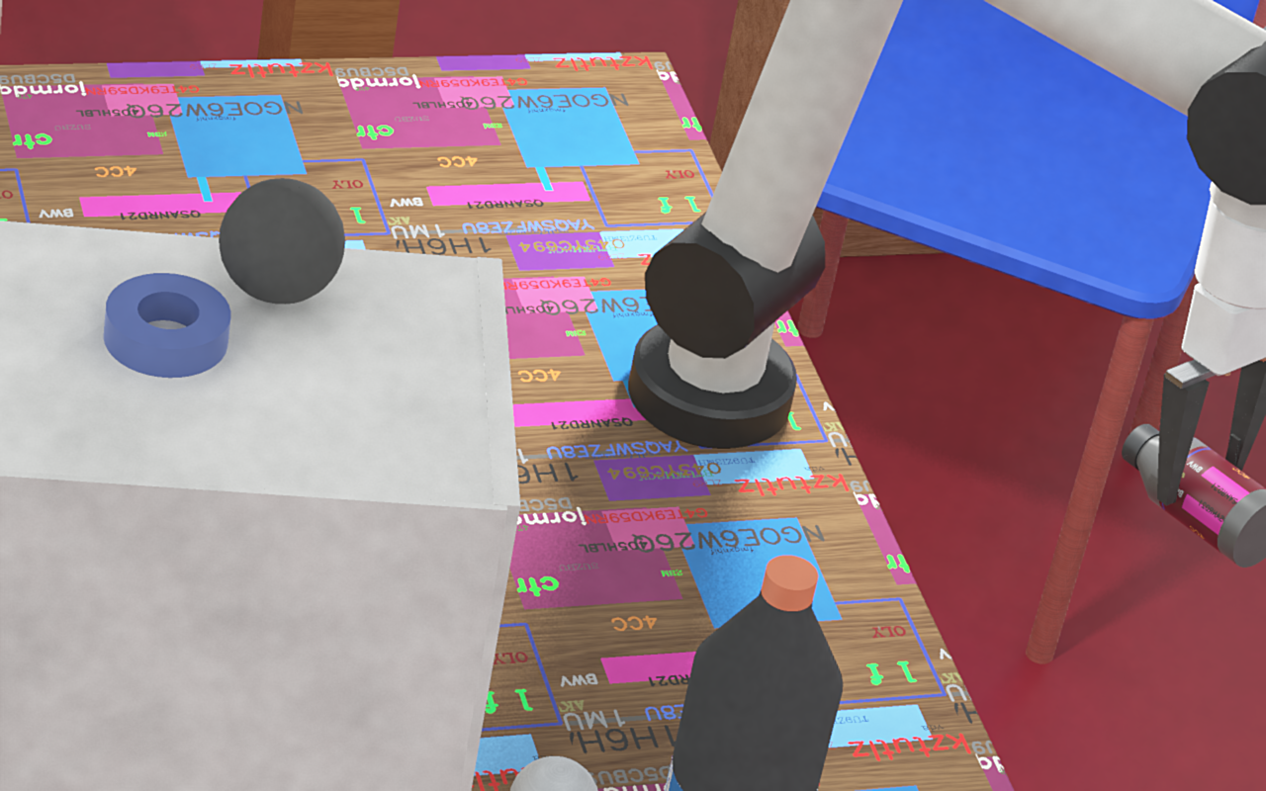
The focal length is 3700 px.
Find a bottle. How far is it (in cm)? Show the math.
Pixel: (761, 694)
Edges: (693, 665), (841, 697)
Span in the image = √((841 − 693)² + (697 − 665)²) = 151 px
True span ≈ 8.7 cm
Distance from the camera = focal length × true span / span in the image = 3700 × 8.7 / 151 = 213.2 cm
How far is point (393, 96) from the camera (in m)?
2.959
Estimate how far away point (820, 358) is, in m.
4.009
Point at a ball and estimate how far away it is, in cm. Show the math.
Pixel: (282, 240)
Edges: (281, 178), (281, 304)
Span in the image = 304 − 178 = 126 px
True span ≈ 6.6 cm
Distance from the camera = focal length × true span / span in the image = 3700 × 6.6 / 126 = 193.8 cm
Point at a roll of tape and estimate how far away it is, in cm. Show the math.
Pixel: (161, 343)
Edges: (105, 320), (228, 330)
Span in the image = √((228 − 105)² + (330 − 320)²) = 123 px
True span ≈ 6.3 cm
Distance from the camera = focal length × true span / span in the image = 3700 × 6.3 / 123 = 189.5 cm
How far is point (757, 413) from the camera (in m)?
2.653
